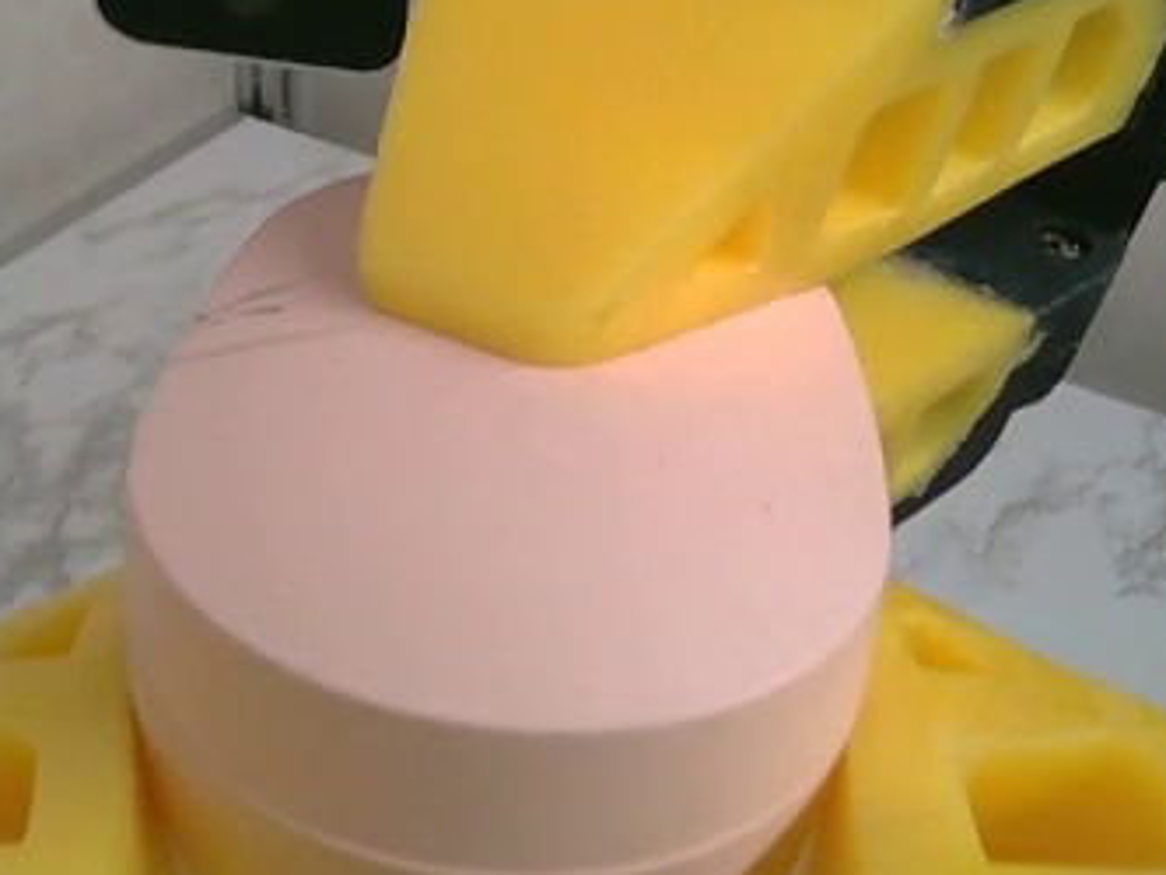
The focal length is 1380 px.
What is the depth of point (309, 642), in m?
0.062
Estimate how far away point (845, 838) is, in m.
0.063
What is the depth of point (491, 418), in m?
0.075
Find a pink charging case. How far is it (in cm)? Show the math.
Pixel: (502, 638)
Opposite edges: (126, 538), (855, 711)
Span in the image = sqrt((855 - 126)^2 + (711 - 538)^2) = 749 px
Physical span ≈ 3.7 cm
Distance from the camera = focal length * physical span / span in the image = 1380 * 3.7 / 749 = 6.8 cm
